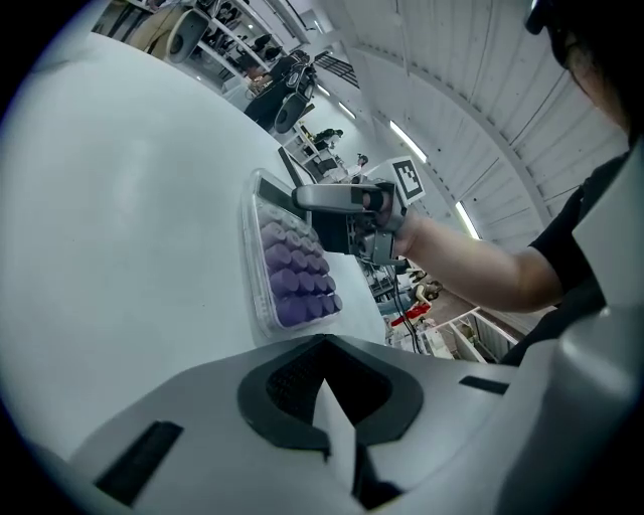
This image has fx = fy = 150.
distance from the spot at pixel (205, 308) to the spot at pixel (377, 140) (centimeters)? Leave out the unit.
554.4
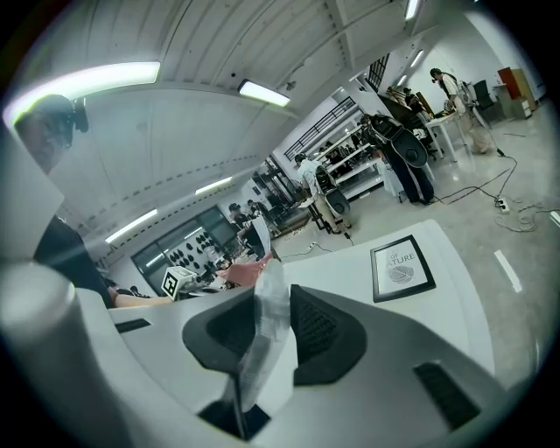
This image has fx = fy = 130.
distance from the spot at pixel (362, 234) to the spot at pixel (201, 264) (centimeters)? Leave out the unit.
460.2
